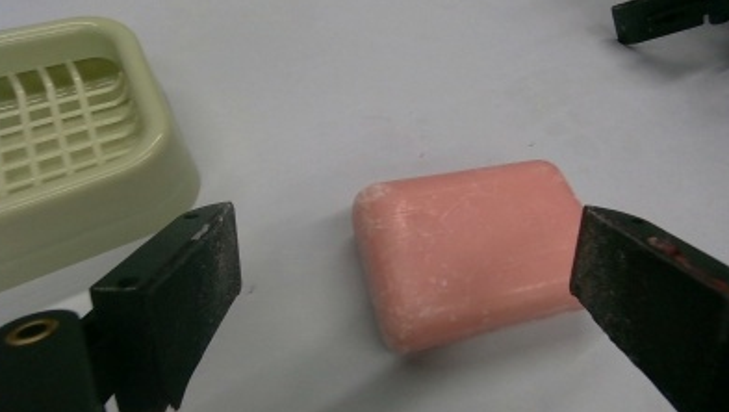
depth at the spot at pixel (299, 67) = 19.8 centimetres
depth at the pink soap bar located at (473, 251) = 11.9 centimetres
depth at the spot at pixel (397, 225) = 12.1 centimetres
depth at the spot at pixel (325, 310) = 13.6 centimetres
depth at the spot at pixel (206, 140) = 16.8 centimetres
depth at the spot at pixel (17, 203) = 11.0 centimetres
estimated 3D distance, the pink soap bar located at (473, 251) to the spot at pixel (206, 140) = 11.8 centimetres
